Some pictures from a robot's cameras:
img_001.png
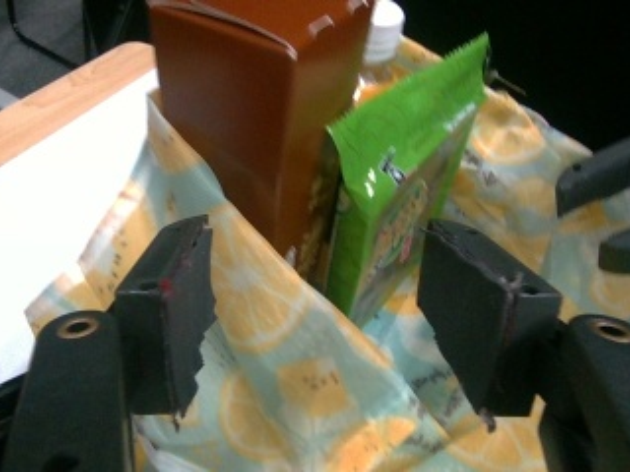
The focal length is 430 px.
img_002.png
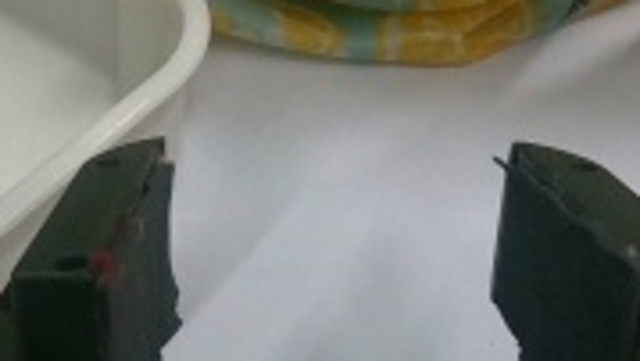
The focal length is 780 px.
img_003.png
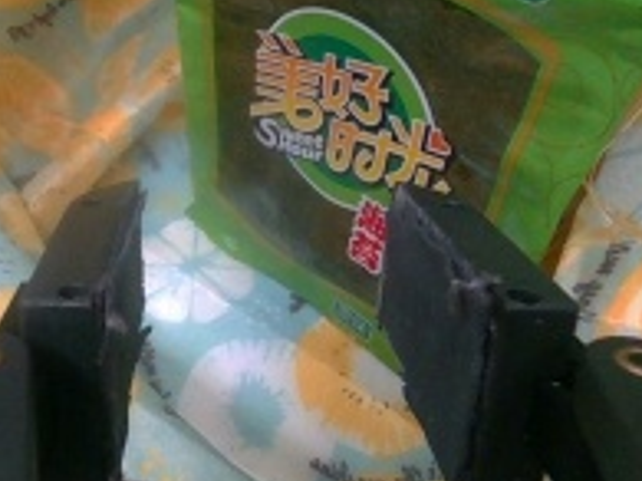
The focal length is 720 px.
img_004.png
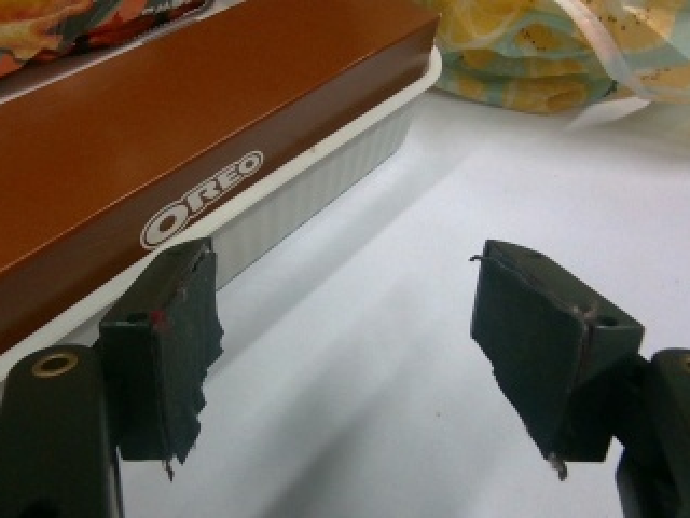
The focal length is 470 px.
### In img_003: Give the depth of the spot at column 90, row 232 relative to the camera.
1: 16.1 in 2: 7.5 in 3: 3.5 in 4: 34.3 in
3: 3.5 in

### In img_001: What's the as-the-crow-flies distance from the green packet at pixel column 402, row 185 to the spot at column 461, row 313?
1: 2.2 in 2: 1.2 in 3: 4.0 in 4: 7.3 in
3: 4.0 in

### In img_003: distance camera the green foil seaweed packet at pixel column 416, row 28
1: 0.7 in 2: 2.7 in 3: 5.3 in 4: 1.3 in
3: 5.3 in

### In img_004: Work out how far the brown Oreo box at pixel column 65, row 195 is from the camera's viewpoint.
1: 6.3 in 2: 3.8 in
2: 3.8 in

